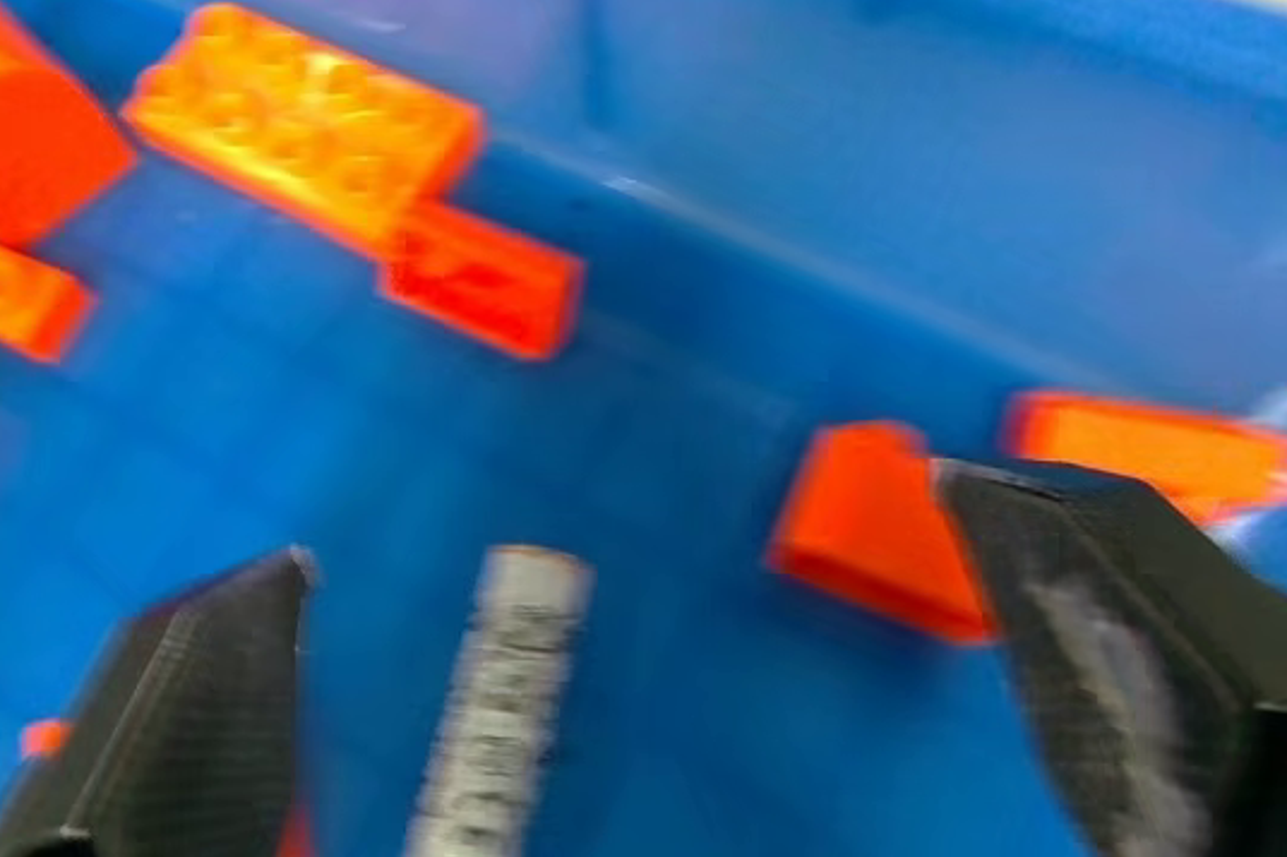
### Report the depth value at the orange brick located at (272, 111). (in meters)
Looks like 0.170 m.

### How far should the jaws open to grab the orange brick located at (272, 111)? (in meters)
Somewhere near 0.029 m.

